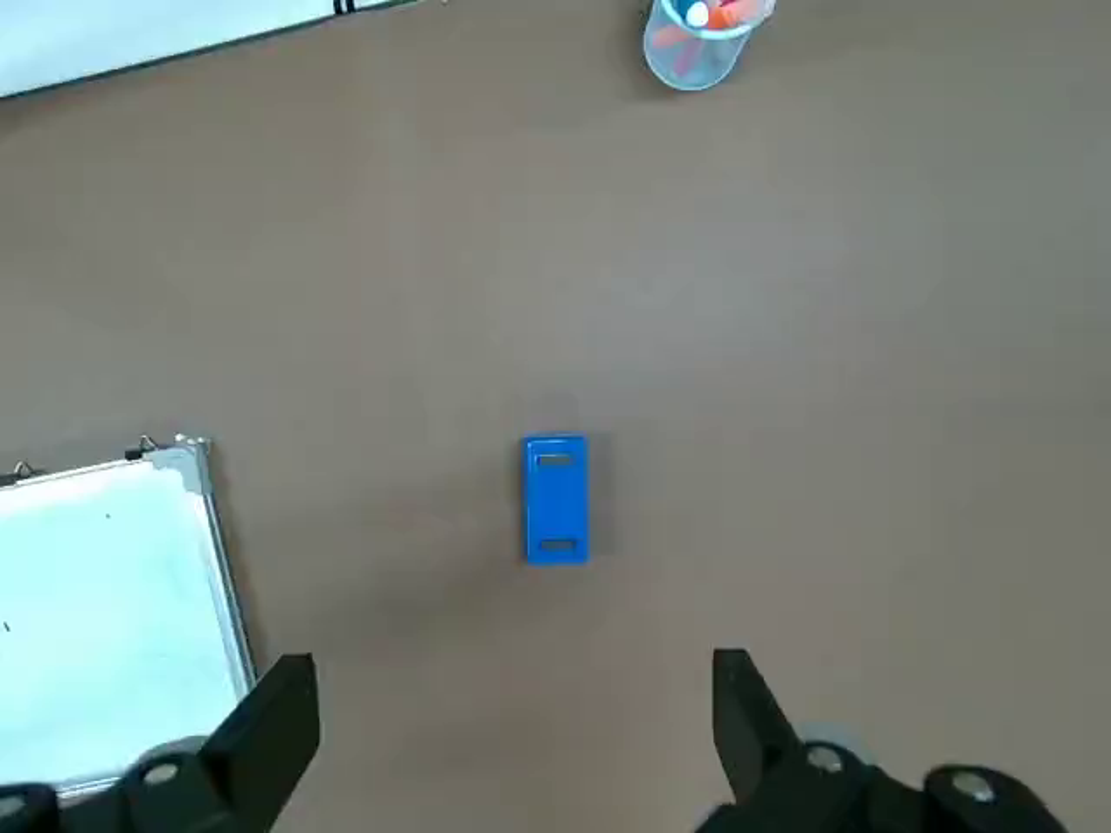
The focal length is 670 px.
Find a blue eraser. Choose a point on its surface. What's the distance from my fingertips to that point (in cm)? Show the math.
Where the fingertips would meet: at (520, 655), depth ≈ 15.6 cm
Blue eraser: at (558, 498), depth ≈ 56.4 cm
Forward = object depth - fingertip depth = 56.4 - 15.6 = 40.8 cm
Right of the fingertips ≈ 0.9 cm
Down from the fingertips ≈ 1.2 cm
Straight-line distance = √(forward² + right² + down²) = √(40.8² + 0.9² + 1.2²) = 40.8 cm
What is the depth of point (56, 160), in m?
0.59
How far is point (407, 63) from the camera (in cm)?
57.7
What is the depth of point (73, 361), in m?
0.60
